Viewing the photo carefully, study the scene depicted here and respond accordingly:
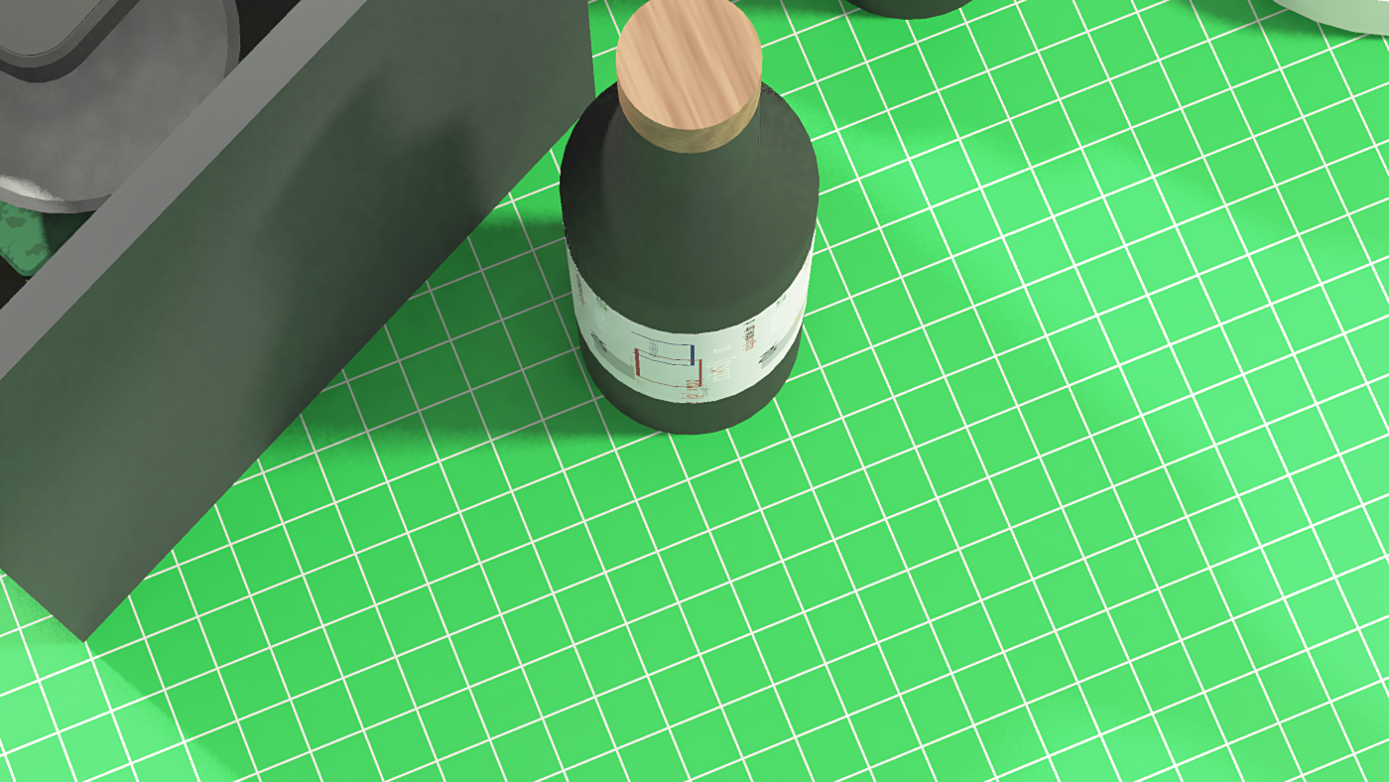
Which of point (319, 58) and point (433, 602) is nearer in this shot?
point (319, 58)

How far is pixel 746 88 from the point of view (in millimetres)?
729

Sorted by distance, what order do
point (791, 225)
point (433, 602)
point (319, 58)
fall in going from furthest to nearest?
point (433, 602) > point (791, 225) > point (319, 58)

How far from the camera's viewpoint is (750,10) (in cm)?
97.5

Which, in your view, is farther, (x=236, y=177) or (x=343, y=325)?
(x=343, y=325)

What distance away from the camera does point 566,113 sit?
0.952 m

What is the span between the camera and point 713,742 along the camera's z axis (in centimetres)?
93.1

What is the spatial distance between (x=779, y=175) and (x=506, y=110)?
0.126 metres

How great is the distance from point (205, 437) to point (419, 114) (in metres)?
0.108

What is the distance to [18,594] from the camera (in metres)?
0.940

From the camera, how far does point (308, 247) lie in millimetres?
842

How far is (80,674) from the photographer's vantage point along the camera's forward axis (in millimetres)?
935

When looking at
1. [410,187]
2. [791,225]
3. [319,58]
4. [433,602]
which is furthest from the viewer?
[433,602]

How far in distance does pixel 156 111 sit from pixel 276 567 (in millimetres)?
149

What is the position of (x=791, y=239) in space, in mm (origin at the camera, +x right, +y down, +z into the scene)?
(22, -34, 811)

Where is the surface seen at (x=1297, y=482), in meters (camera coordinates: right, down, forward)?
(0.160, 0.024, 0.946)

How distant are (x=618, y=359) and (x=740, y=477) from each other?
74 mm

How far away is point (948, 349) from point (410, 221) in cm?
15.3

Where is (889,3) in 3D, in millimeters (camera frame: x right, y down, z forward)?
(53, -105, 963)

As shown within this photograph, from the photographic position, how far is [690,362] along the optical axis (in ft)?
2.840

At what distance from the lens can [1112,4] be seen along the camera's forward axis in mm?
975

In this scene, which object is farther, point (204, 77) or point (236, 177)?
point (204, 77)

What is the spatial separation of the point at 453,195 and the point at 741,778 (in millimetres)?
169
